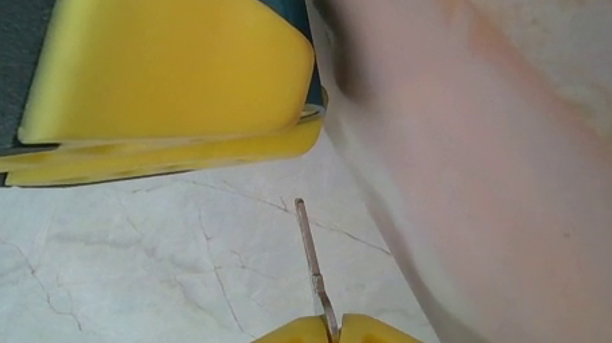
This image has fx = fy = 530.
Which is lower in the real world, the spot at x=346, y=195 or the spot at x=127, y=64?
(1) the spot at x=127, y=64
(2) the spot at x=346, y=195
(2) the spot at x=346, y=195
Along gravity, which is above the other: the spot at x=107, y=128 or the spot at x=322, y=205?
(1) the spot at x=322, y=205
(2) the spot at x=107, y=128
(2) the spot at x=107, y=128
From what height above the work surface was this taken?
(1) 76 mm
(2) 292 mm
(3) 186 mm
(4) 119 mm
(3) 186 mm
